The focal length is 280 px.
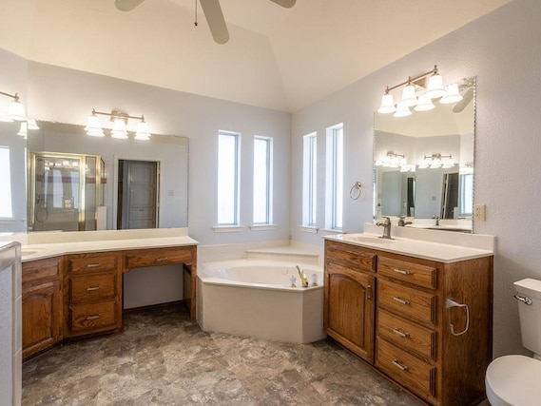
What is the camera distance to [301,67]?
10.2 feet

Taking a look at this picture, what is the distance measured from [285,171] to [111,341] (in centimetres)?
268

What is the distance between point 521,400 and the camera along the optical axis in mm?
1140

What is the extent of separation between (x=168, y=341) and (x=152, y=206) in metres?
1.42

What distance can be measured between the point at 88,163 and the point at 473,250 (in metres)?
3.43

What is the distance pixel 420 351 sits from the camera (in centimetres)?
166

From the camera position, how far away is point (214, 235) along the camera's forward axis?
11.5 feet

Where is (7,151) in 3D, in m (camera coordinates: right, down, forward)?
(-2.17, -0.43, 2.42)

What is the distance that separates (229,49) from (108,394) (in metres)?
3.14

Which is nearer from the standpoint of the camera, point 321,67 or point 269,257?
point 321,67

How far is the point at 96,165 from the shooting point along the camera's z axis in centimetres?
294

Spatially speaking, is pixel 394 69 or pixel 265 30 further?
pixel 265 30

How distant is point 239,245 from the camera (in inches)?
143

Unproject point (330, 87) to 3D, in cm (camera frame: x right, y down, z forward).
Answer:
(67, -129, 309)

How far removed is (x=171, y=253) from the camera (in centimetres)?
279

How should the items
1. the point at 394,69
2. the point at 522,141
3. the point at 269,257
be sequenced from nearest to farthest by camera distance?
1. the point at 522,141
2. the point at 394,69
3. the point at 269,257

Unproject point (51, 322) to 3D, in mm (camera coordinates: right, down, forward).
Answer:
(-1733, 952, 2309)

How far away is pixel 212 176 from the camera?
3487mm

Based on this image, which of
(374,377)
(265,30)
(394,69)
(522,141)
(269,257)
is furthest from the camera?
(269,257)

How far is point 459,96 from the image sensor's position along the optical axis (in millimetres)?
1919

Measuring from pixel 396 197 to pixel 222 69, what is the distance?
232 cm

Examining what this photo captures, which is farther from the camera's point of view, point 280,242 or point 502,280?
point 280,242

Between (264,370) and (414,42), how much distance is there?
2.79 meters
